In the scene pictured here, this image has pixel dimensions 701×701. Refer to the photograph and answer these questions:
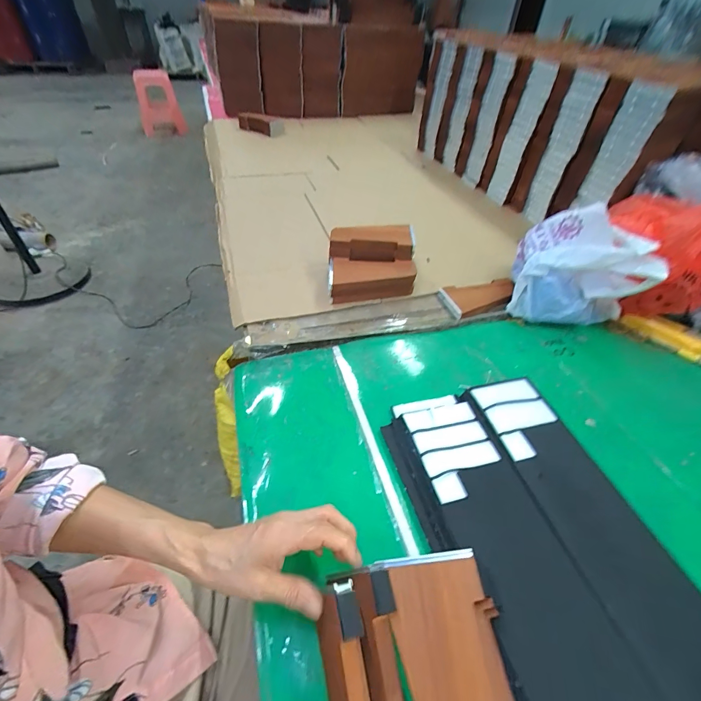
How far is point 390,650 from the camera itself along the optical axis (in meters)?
0.26

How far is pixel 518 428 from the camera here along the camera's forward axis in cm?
44.0

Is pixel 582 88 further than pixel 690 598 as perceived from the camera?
Yes

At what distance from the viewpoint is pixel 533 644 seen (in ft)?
0.93

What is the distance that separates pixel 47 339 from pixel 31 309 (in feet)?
0.82

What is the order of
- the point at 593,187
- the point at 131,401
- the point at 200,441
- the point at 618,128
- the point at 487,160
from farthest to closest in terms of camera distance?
the point at 131,401 → the point at 200,441 → the point at 487,160 → the point at 593,187 → the point at 618,128

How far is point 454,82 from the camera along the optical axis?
1.03 metres

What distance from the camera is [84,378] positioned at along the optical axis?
1.39 meters

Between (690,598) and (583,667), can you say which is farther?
(690,598)

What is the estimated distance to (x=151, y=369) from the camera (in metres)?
1.41

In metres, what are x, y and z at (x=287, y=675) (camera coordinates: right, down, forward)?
(-0.051, 0.264, 0.289)

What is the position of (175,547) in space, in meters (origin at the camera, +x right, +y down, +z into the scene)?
(-0.139, 0.157, 0.281)

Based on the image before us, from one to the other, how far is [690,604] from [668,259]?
0.44 metres

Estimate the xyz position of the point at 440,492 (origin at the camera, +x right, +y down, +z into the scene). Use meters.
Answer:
(0.094, 0.148, 0.370)

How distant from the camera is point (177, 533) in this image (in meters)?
0.29

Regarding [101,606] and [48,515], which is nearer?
[48,515]

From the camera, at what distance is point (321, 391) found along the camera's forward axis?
493mm

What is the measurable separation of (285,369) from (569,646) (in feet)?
1.35

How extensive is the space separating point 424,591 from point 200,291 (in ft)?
5.71

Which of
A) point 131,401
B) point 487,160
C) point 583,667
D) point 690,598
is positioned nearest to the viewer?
point 583,667

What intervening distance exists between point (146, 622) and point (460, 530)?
0.31 m

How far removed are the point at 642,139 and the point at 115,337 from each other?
1.81 meters

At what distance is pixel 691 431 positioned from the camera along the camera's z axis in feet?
1.55
